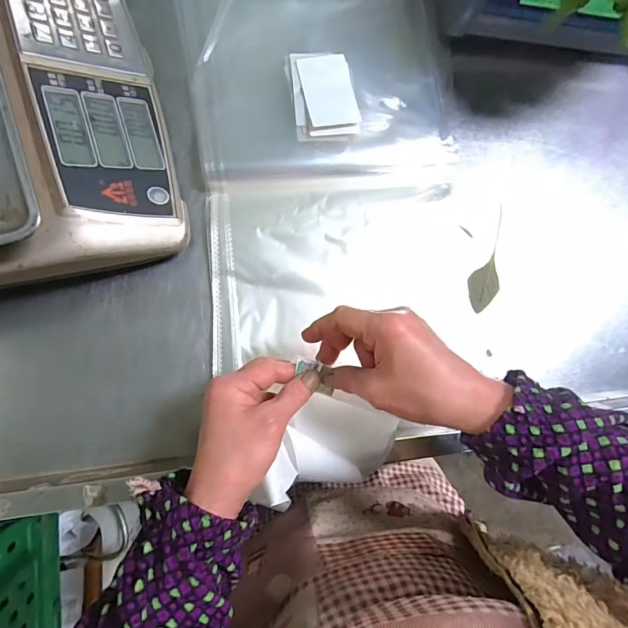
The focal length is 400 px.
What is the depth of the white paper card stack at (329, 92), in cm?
44.2
